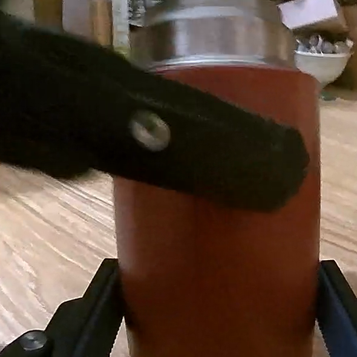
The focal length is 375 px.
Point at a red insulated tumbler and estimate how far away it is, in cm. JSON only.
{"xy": [218, 258], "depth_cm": 8.8}
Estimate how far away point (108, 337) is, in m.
0.095
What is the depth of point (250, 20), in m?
0.089
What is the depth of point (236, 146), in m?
0.067
